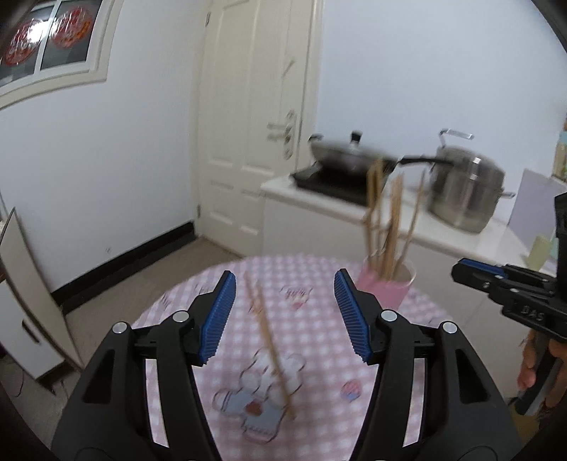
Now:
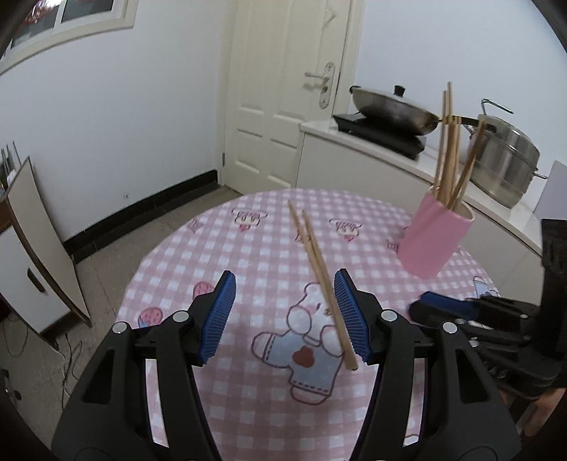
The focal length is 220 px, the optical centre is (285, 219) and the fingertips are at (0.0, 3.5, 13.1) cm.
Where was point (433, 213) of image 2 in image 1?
[372, 280]
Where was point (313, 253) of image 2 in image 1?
[264, 323]
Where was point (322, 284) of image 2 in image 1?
[271, 348]
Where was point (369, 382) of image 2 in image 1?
[308, 428]
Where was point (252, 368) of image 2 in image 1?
[214, 416]
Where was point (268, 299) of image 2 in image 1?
[225, 364]
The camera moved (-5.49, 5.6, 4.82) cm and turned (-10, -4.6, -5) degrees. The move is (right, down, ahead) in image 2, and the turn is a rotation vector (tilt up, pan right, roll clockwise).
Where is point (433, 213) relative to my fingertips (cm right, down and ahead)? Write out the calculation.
Same point in image 1: (372, 280)
Lens distortion: too large to triangulate
Depth: about 22.4 cm
Right of the camera: about 18.1 cm
Down from the camera: about -0.7 cm
Offset = (right, down, depth) - fingertips = (18.1, -0.7, 22.4) - (0.0, 3.5, 13.1) = (18.1, -4.2, 9.3) cm
Between the fingers? no
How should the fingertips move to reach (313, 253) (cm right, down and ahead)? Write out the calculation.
Same point in image 1: (264, 323)
Lens distortion: too large to triangulate
Depth: about 28.0 cm
Right of the camera: about 3.7 cm
Down from the camera: about 4.4 cm
Offset = (right, down, depth) - fingertips = (3.7, 4.4, 28.0) - (0.0, 3.5, 13.1) = (3.7, 0.9, 14.9) cm
Between the fingers? no
